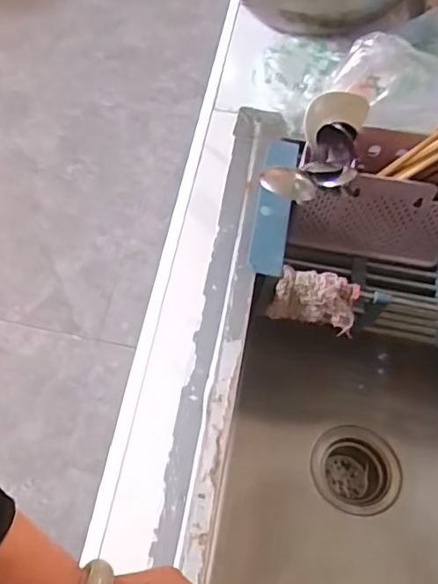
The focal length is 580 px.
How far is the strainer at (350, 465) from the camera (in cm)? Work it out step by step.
Edges: (310, 471), (402, 471)
True size: about 11.9 cm
Apparent size = 402 - 310 = 92 px
Distance from the camera = focal length * true size / apparent size = 580 * 11.9 / 92 = 75.0 cm
